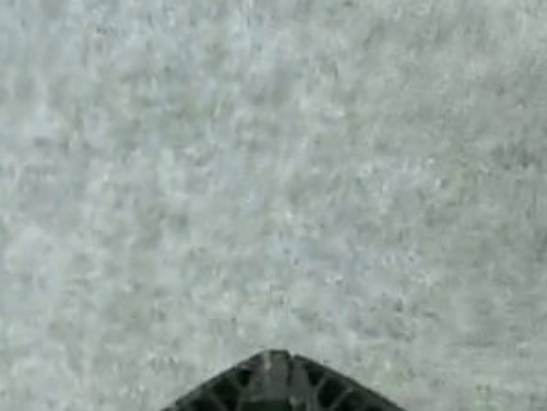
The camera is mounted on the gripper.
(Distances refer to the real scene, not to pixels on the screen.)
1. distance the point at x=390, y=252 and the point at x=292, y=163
0.036 meters
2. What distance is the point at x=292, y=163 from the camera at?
0.231 meters
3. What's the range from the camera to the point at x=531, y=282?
0.225 meters
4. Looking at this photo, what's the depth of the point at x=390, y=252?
0.228 meters
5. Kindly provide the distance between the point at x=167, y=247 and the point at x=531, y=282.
0.100 meters
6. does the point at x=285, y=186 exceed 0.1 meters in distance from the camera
Yes
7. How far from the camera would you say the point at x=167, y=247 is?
0.233 meters
